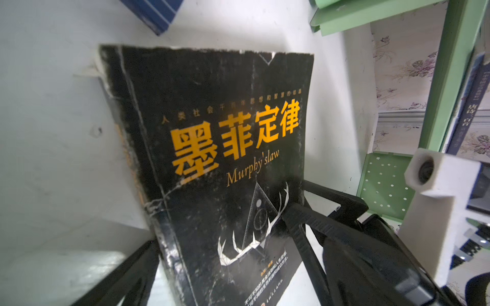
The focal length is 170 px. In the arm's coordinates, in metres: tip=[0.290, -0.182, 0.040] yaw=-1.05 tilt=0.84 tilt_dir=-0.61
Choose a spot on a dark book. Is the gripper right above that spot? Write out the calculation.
Dark book: at (210, 110)
Spot straight below the gripper: (217, 234)
Offset right in the image ≈ -0.006 m
Offset up in the image ≈ 0.070 m
Image right, in the arm's axes = (cos(yaw), sin(yaw)) = (cos(-1.05), sin(-1.05)) = (0.498, -0.867)
Image up, in the arm's axes = (-sin(yaw), cos(yaw)) = (0.867, 0.498)
Move = offset right * image right + offset up * image up = -0.006 * (0.498, -0.867) + 0.070 * (0.867, 0.498) = (0.058, 0.040) m
New position = tip + move = (0.290, -0.182) + (0.058, 0.040) = (0.348, -0.142) m
Length of the move = sqrt(0.058^2 + 0.040^2) = 0.070 m
Lined up (within 0.02 m)? 0.070 >= 0.02, so no
